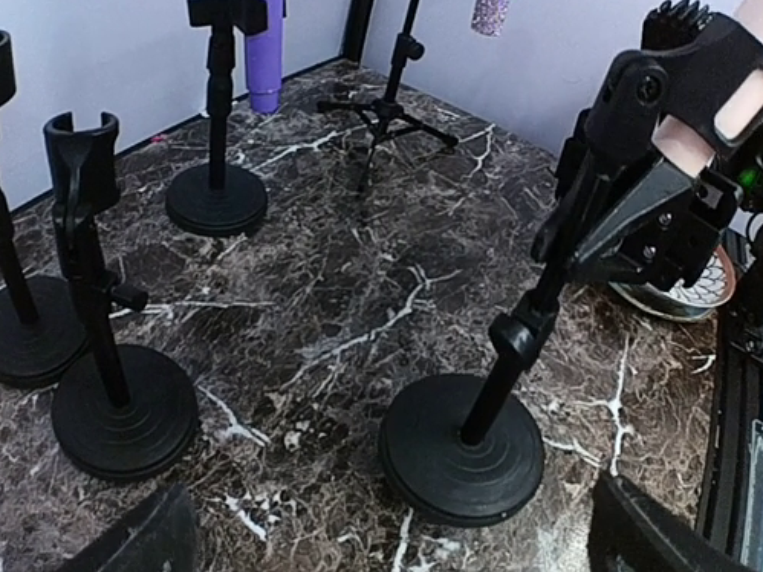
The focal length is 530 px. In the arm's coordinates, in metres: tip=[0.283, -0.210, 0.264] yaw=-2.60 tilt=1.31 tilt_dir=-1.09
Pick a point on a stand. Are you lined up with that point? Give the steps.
Stand: at (464, 450)
Going straight down, the gripper lands: below the image
Error right in the image ≈ 0.089 m
Error up in the image ≈ 0.121 m
Image right, in the arm's axes = (cos(yaw), sin(yaw)) = (cos(-2.60), sin(-2.60)) = (-0.857, -0.516)
Image up, in the arm's axes = (-sin(yaw), cos(yaw)) = (0.516, -0.857)
Move = error right · image right + error up · image up = 0.089 · (-0.857, -0.516) + 0.121 · (0.516, -0.857) = (-0.014, -0.150) m
Target = tip + move = (0.283, -0.210) + (-0.014, -0.150) = (0.269, -0.360) m
Distance to move = √((-0.014)² + (-0.150)²) = 0.151 m
Lined up (within 0.02 m)? 0.151 ≥ 0.02, so no
